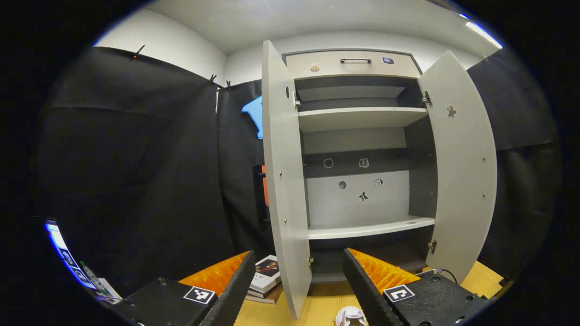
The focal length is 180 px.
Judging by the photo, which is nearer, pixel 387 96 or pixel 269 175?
pixel 269 175

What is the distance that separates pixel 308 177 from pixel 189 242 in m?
0.700

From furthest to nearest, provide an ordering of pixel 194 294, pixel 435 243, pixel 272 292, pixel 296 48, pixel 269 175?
pixel 296 48 → pixel 272 292 → pixel 435 243 → pixel 269 175 → pixel 194 294

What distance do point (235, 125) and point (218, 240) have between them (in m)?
0.781

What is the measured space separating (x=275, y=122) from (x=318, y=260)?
608 millimetres

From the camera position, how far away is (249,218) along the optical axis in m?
0.957

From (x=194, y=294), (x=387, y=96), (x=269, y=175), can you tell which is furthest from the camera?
(x=387, y=96)

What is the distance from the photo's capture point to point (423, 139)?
1.638ft

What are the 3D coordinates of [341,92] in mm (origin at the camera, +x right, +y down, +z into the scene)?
(202, -330, 636)

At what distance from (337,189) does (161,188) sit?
0.799m

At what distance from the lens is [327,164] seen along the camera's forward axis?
0.730 m

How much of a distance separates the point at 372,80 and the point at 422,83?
0.191 meters

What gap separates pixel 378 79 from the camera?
50.5cm

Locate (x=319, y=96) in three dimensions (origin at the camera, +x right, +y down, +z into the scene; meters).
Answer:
(0.118, -0.320, 0.683)

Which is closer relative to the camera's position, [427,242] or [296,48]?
[427,242]

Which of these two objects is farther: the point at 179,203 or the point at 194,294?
the point at 179,203

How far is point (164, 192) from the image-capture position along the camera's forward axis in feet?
2.122

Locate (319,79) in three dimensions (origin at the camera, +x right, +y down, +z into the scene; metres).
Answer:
(0.094, -0.328, 0.530)

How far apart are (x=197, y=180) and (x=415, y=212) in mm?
1063

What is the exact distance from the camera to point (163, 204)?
62.6cm

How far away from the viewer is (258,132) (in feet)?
3.325

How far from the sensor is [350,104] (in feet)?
2.283

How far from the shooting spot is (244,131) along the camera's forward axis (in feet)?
3.364
